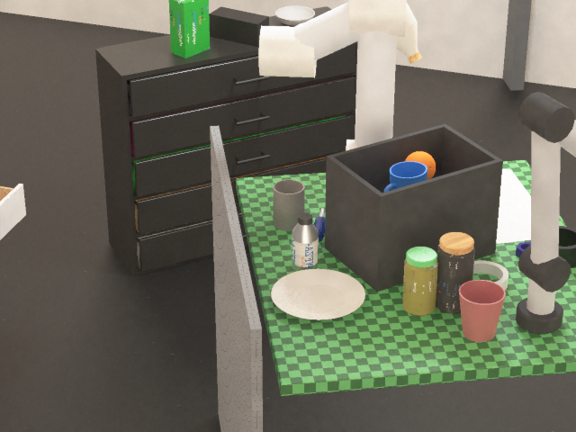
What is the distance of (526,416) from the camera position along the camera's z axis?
364.7 cm

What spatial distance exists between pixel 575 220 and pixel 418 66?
1.27 meters

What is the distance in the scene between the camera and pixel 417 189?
9.243ft

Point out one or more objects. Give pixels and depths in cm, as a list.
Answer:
- jar (454, 269): 275.9 cm
- screwdriver (320, 225): 306.9 cm

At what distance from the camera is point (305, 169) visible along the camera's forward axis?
14.195 feet

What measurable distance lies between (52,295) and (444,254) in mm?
1706

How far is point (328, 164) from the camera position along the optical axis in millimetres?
2923

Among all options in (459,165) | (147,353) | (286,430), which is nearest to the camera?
(459,165)

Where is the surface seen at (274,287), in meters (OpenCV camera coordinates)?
(-0.028, 0.144, 2.871)

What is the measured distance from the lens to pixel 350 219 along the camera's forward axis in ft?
9.52

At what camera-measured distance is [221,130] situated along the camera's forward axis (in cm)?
412.8

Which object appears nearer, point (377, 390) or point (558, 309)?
point (558, 309)

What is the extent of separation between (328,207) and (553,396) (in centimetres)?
108.0

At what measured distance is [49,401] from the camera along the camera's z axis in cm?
369.9

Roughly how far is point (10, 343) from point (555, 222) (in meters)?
1.83

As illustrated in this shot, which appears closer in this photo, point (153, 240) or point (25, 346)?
point (25, 346)

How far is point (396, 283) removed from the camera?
2902 millimetres

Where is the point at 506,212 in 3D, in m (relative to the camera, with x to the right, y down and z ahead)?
(0.484, -0.007, 3.167)
